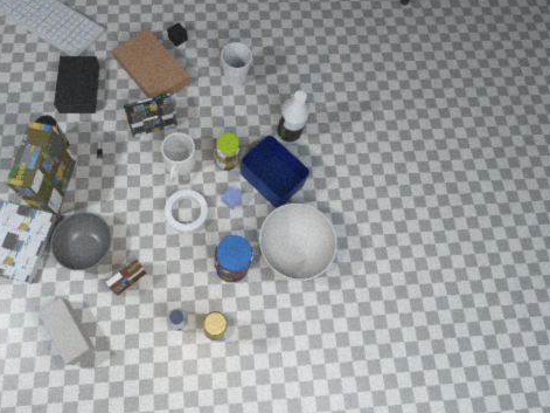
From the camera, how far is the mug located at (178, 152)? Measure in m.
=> 1.35
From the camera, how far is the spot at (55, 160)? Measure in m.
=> 1.16
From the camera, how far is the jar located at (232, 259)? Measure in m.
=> 1.13
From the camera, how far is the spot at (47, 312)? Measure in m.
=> 1.12
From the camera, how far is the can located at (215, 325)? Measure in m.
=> 1.10
